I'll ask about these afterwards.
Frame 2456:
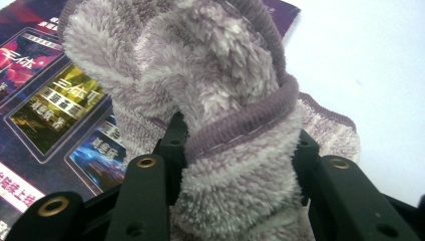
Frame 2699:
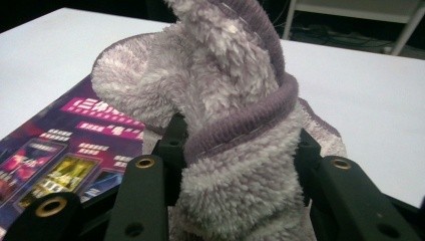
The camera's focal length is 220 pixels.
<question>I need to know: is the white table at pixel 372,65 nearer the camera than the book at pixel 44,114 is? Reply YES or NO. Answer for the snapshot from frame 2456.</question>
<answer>NO.</answer>
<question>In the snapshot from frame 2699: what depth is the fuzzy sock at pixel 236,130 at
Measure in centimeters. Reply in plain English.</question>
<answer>The fuzzy sock at pixel 236,130 is at a depth of 6.8 cm.</answer>
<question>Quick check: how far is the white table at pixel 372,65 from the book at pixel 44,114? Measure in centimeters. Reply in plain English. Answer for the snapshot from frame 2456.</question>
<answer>A straight line from the white table at pixel 372,65 to the book at pixel 44,114 would be 21.4 cm long.</answer>
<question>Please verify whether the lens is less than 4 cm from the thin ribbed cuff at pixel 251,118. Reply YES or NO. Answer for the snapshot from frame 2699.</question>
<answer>NO.</answer>
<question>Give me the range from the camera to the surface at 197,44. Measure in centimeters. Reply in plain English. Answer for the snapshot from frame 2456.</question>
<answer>In camera coordinates, the surface at 197,44 has a depth of 7.5 cm.</answer>
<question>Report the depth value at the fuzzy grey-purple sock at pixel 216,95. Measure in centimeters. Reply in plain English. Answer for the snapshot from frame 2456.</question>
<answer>Seen from the camera, the fuzzy grey-purple sock at pixel 216,95 lies at a depth of 7.3 cm.</answer>
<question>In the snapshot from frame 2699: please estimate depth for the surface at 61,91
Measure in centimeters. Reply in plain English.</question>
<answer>The z-distance from the camera to the surface at 61,91 is 30.2 cm.</answer>
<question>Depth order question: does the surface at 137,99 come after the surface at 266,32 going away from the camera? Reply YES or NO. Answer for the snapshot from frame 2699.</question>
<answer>YES.</answer>
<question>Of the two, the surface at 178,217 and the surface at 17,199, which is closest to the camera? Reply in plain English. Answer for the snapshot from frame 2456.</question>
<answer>Comparing how far the surface at 178,217 and the surface at 17,199 are from the camera, the nearer is the surface at 178,217.</answer>
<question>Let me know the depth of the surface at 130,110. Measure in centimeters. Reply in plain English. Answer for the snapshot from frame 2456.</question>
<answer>The surface at 130,110 sits 9.4 cm from the camera.</answer>
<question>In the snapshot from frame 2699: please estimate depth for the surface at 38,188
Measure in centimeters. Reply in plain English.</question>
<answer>Measured from the camera, the surface at 38,188 is 19.3 cm away.</answer>
